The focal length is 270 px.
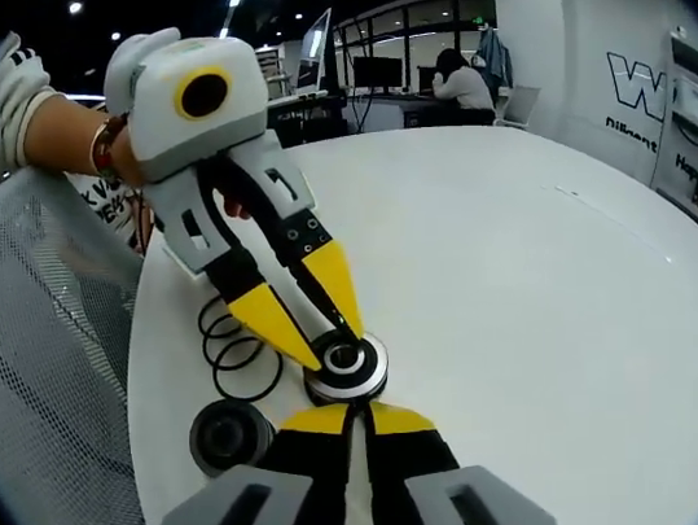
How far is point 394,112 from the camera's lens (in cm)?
189.1

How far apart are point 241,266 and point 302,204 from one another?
4.5 centimetres

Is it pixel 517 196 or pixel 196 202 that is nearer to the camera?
pixel 196 202

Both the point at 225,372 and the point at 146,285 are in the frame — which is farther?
the point at 146,285

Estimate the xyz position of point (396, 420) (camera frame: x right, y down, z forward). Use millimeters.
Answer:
(17, 56, 85)

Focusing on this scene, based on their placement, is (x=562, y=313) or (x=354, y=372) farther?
(x=562, y=313)

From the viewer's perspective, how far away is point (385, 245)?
0.23m

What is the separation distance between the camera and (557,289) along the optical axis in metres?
0.17

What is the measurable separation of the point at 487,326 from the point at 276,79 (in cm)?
451.0

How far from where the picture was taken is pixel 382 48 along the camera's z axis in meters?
3.43

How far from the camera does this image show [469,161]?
0.43 meters

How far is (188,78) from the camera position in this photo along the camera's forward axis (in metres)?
0.09

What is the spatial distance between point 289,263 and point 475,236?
17.9 cm

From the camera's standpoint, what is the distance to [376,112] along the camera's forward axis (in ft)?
6.54

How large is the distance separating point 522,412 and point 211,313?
0.688 ft

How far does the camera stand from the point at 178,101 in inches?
3.49

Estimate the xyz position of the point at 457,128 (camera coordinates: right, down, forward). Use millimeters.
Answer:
(328, -408, 718)

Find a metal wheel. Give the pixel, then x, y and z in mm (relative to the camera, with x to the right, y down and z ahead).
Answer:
(351, 366), at (1, 48, 120)
